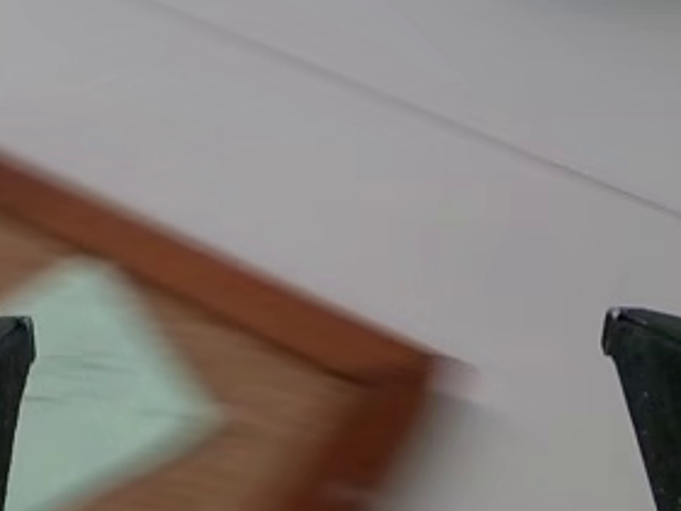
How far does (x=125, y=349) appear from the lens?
200 millimetres

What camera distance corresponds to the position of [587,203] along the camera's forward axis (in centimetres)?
27.2

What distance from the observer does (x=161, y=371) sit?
197 millimetres

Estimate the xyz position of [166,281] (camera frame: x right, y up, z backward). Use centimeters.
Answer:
(-3.9, -0.6, -21.4)

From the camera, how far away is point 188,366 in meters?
0.199

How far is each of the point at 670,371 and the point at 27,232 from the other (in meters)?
0.165

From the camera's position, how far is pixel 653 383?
9.8 centimetres

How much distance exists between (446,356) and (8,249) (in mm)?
103

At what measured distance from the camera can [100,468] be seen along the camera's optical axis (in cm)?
17.8

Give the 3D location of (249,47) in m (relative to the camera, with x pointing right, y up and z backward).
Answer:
(-0.030, 0.068, -0.312)

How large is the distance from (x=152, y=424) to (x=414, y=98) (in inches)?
6.01

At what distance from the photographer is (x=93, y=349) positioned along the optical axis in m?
0.198

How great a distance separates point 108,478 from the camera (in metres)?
0.177

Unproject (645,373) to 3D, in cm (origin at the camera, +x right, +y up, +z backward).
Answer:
(3.0, -1.2, -9.9)

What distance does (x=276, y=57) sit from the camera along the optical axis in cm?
31.0

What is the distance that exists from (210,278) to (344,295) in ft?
0.109

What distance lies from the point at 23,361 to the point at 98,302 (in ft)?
0.366
